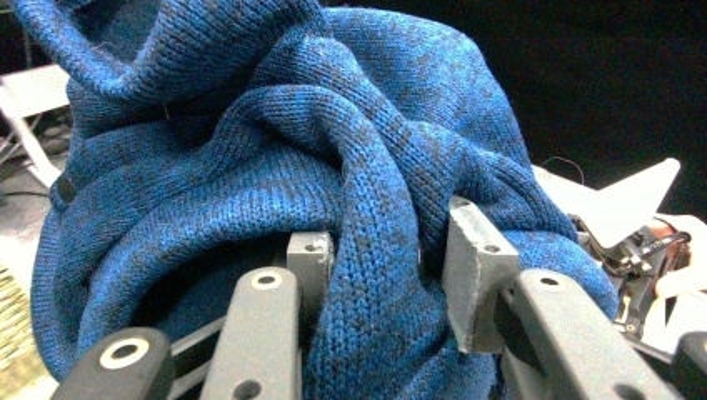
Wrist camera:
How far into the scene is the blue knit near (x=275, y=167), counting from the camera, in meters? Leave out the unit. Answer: 0.087
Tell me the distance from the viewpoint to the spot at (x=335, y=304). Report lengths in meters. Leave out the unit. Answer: 0.069
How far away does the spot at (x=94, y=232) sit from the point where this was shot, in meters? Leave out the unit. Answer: 0.086
